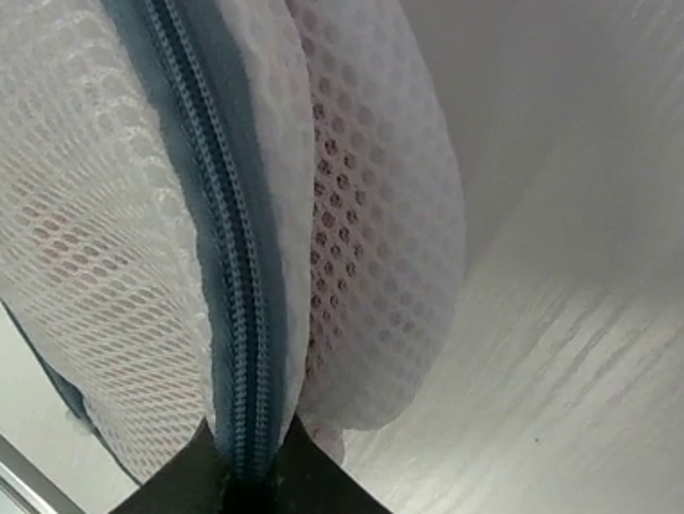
camera to the spot at [514, 434] distance pls
[1] 183 mm [2] 47 mm [3] 92 mm
[1]
closer one? the spot at [196, 171] / the spot at [550, 446]
[1] the spot at [550, 446] [2] the spot at [196, 171]
[2]
For this image, determine the depth of the spot at [255, 106].
[1] 94 mm [2] 43 mm
[1]
What is the Euclidean distance between the spot at [255, 106] and the spot at [514, 434]?
[1] 123 mm [2] 83 mm [3] 56 mm
[1]
